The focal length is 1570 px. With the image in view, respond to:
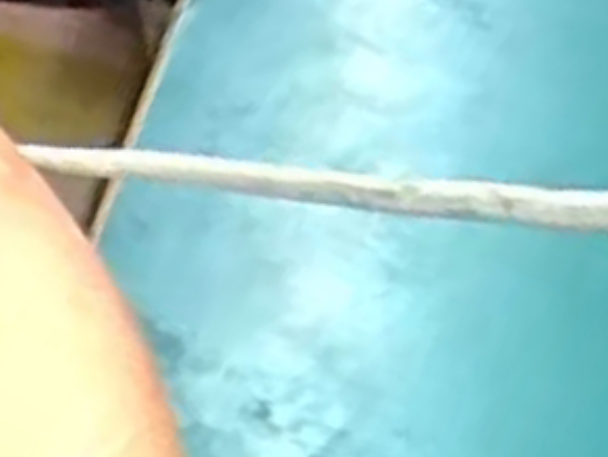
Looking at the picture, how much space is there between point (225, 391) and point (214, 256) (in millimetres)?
40

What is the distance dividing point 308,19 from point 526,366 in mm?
123

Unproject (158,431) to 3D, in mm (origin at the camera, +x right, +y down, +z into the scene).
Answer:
(-30, 42, 326)

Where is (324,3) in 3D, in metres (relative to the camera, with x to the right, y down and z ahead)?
(0.006, -0.068, 0.478)

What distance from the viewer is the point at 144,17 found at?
1056 millimetres

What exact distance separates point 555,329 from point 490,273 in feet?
0.07

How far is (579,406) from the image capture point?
419 millimetres

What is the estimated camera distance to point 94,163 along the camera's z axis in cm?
36.3

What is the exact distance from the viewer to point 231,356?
40.6 cm

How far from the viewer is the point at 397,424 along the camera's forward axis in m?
0.40

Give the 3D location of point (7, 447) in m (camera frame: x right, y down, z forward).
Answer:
(-0.056, 0.041, 0.296)

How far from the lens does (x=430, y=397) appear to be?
16.15 inches

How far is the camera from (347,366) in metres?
0.41

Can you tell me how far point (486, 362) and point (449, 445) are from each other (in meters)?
0.03

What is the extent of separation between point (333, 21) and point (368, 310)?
0.319 ft

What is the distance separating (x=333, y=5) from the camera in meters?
0.48

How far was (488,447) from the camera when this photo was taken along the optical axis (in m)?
0.41
